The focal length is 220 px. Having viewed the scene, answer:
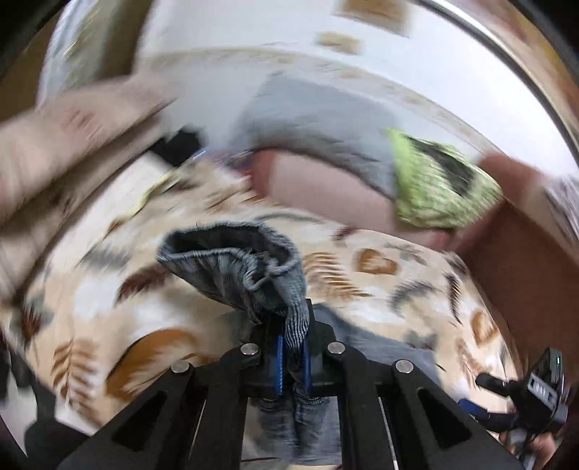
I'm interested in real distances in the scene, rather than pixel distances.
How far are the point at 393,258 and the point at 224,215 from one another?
49.2 cm

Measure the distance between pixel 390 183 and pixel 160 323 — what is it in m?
0.759

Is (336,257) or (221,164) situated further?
(221,164)

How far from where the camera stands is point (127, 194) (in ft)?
1.445

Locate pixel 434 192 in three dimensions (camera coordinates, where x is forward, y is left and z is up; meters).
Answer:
(0.613, -0.486, 0.185)

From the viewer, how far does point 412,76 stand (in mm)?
685

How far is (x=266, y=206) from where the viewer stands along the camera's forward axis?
2.221 feet

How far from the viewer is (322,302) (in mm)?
398

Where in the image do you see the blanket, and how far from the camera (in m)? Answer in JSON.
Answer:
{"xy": [380, 300], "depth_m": 0.442}

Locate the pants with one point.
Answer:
[253, 274]

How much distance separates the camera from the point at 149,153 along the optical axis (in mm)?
557

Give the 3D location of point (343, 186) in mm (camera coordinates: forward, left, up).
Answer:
(725, -188, 213)

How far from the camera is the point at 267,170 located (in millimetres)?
740

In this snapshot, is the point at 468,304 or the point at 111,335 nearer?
the point at 111,335

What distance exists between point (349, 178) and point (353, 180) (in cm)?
1.8

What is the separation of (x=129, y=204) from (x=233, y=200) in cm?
31.1

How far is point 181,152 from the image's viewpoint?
0.696m

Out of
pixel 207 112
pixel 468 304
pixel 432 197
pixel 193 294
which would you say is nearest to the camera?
pixel 193 294

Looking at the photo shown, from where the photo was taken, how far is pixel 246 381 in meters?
0.067
